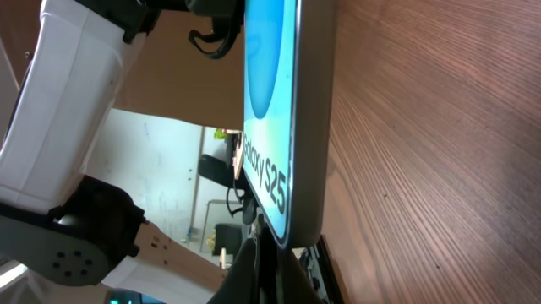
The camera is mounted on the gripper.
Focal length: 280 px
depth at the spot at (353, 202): 43.2 cm
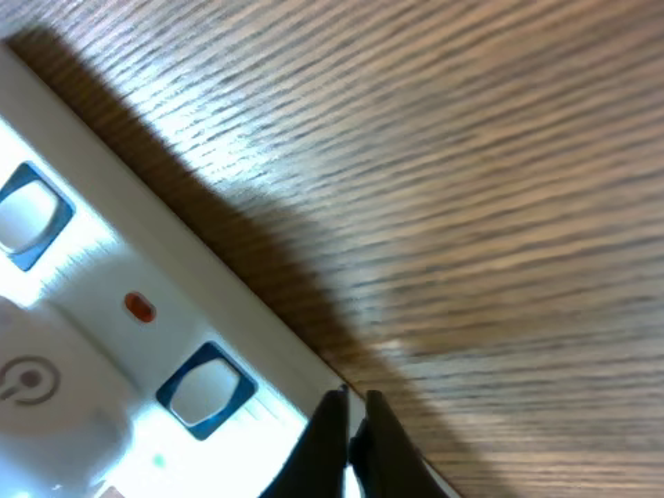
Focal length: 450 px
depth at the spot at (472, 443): 10.7 cm
